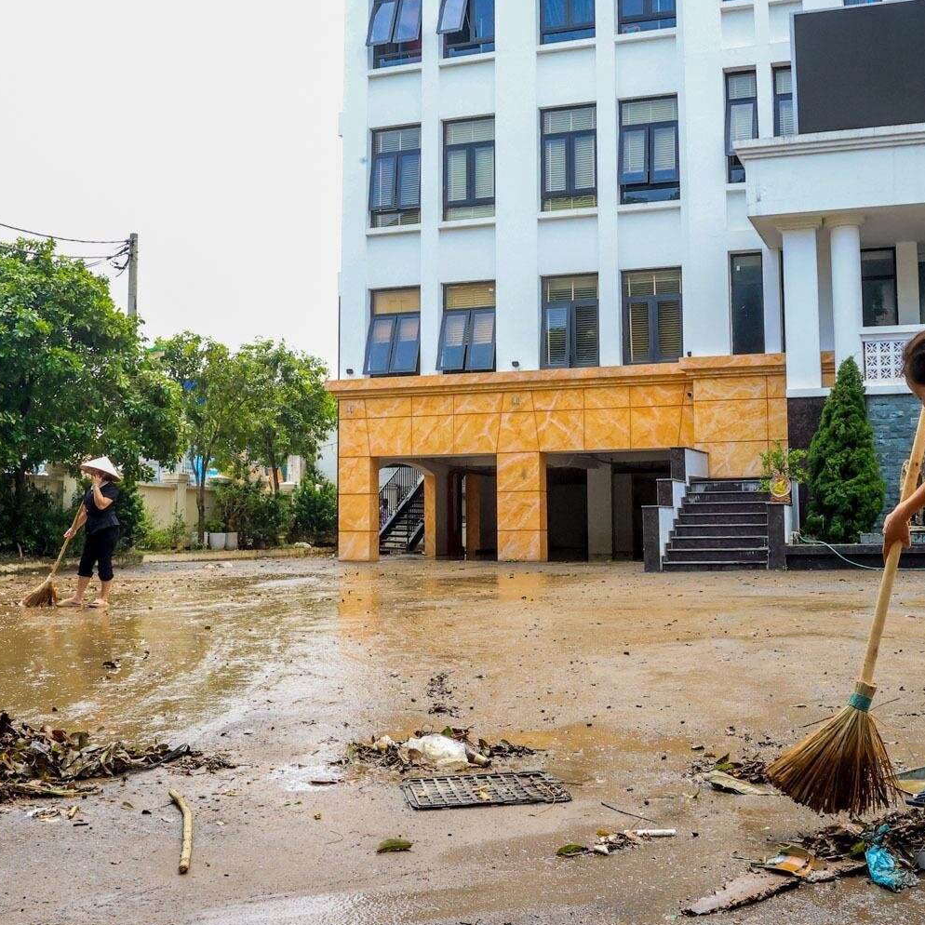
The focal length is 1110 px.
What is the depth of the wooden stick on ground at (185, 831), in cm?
392.8
